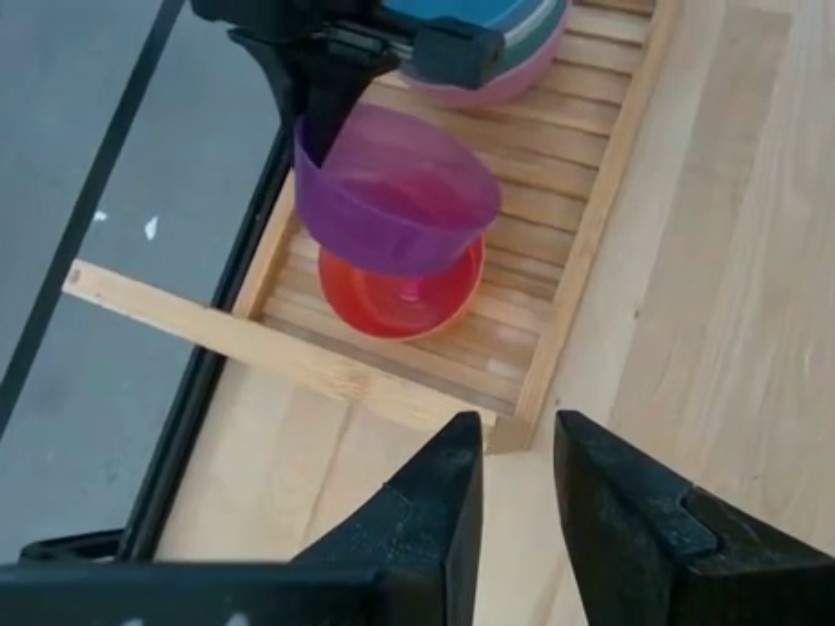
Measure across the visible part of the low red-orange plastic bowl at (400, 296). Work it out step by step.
Real size ~ 10.9 cm
Opposite edges: (325, 298), (477, 285)
Size in the image = sqrt((477 - 325)**2 + (298 - 285)**2) = 153 px
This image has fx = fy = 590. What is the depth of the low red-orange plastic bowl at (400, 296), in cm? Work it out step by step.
Distance = focal length * real size / size in the image = 590 * 10.9 / 153 = 42.0 cm
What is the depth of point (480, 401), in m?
0.42
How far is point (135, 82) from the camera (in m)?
1.62
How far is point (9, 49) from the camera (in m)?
1.73
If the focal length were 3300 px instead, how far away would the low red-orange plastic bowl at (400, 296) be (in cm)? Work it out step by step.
Distance = focal length * real size / size in the image = 3300 * 10.9 / 153 = 235.1 cm
